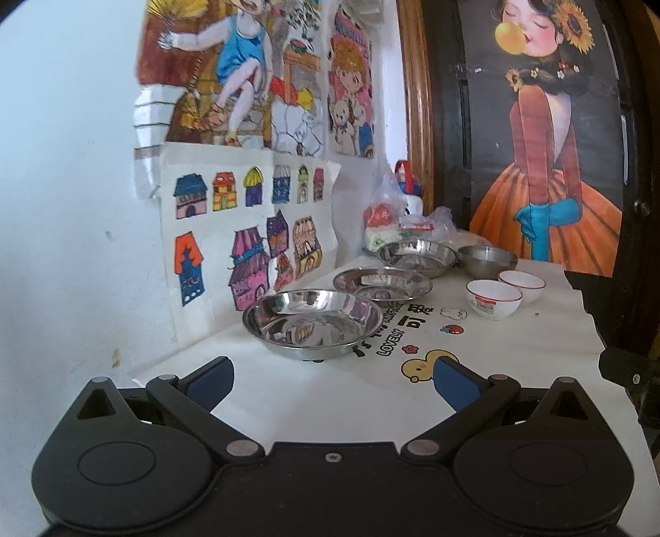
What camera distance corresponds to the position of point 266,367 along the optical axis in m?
0.31

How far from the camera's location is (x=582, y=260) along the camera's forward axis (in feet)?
2.73

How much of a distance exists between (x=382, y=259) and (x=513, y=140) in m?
0.69

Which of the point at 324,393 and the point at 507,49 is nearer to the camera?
the point at 324,393

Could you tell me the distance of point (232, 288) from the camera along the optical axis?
1.307 ft

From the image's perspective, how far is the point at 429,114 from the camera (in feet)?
2.44

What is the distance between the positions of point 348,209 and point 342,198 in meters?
0.04

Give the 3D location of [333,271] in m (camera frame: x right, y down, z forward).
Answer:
(0.001, -0.029, 0.617)

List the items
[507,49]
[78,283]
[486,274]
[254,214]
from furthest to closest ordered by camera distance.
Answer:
[507,49], [486,274], [254,214], [78,283]

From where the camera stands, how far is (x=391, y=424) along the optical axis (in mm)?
231

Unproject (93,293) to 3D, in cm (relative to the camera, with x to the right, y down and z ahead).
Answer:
(-22.5, 0.7, 22.8)

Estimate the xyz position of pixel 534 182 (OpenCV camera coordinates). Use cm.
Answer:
(68.3, -35.0, 84.3)

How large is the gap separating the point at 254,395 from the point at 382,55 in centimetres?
94.3

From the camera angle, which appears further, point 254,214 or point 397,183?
point 397,183

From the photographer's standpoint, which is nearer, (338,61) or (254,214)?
(254,214)

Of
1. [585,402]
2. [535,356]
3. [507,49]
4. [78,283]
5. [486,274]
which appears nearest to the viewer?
[585,402]

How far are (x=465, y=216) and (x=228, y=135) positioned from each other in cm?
88.9

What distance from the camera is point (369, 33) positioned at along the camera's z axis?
63.8 centimetres

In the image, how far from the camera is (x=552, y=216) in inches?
33.29

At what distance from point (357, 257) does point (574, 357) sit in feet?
1.66

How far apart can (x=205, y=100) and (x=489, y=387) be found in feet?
1.26

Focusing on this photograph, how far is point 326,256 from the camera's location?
1.952 feet

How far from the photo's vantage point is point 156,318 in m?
0.30
